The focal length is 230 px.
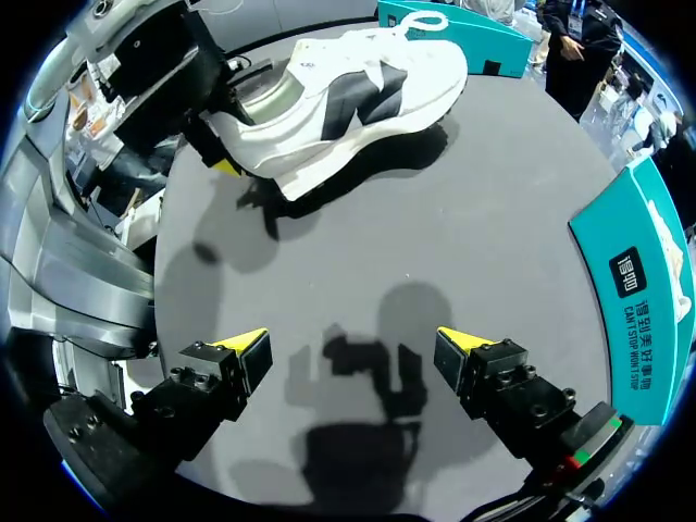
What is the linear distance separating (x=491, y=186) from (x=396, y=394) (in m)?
0.270

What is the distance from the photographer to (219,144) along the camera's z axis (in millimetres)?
177

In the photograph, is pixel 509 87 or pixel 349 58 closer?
pixel 349 58

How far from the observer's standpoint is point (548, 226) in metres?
0.226

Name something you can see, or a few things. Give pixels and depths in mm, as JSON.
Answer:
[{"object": "white shoe", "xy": [348, 91], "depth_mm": 170}, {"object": "dark table", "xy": [457, 218], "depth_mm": 244}]

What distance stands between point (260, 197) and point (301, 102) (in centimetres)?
15.3

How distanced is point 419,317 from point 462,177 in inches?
7.25

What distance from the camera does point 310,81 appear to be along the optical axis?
161 millimetres

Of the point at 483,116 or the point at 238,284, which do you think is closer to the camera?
the point at 238,284

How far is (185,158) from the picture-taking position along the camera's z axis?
13.82 inches

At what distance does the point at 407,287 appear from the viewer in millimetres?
223

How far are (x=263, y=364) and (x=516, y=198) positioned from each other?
0.324 meters

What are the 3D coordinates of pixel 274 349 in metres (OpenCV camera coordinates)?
(-0.081, 0.102, 0.211)

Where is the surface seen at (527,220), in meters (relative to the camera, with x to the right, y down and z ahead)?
(0.225, -0.039, 0.233)

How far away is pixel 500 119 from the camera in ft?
1.005

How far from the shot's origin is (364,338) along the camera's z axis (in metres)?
0.208

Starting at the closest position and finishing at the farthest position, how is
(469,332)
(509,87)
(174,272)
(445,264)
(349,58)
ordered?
(349,58), (469,332), (445,264), (174,272), (509,87)

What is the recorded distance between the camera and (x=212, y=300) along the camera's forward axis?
23.7 centimetres
